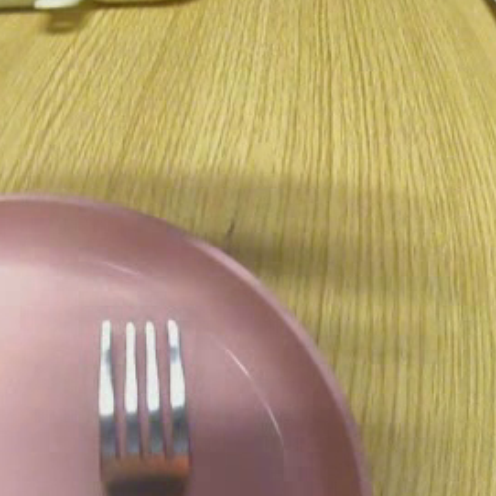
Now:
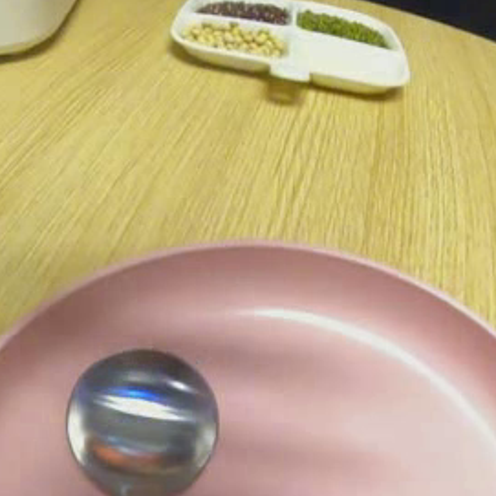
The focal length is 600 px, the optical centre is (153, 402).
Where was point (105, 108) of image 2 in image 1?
out of view
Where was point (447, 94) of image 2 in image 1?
out of view
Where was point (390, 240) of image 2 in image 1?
[154, 156]
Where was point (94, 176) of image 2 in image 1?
out of view
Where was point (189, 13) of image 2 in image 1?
out of view
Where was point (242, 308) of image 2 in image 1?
out of view
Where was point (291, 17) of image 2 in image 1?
out of view
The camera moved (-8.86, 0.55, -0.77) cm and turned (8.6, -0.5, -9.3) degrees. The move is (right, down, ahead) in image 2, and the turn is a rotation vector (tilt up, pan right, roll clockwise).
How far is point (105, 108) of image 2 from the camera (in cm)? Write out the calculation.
In image 1: out of view, so can't triangulate
Depth ≈ 28.8 cm
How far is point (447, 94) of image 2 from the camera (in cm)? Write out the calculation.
In image 1: out of view, so can't triangulate
Depth ≈ 32.3 cm
